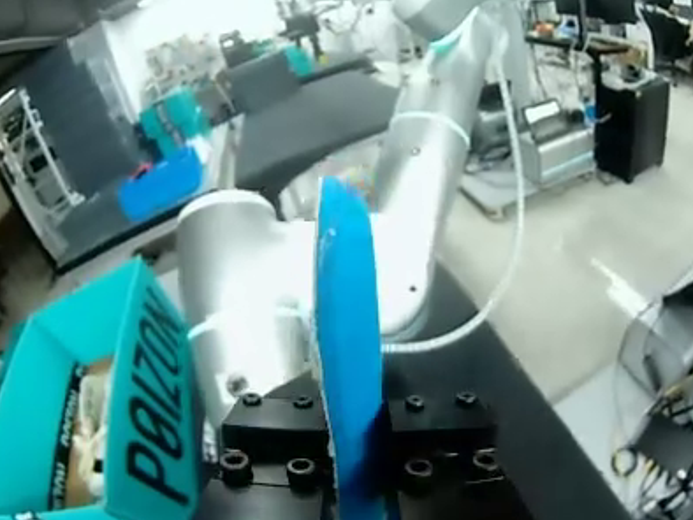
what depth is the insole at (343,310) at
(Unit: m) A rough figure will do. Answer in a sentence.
That's 0.1 m.
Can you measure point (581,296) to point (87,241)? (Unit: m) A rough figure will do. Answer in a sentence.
That's roughly 2.0 m.
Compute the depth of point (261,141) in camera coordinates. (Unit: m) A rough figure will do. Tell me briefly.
1.3 m from the camera.
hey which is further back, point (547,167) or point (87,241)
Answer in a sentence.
It would be point (547,167).
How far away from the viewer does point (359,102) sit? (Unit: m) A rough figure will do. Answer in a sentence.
It's roughly 1.4 m from the lens.
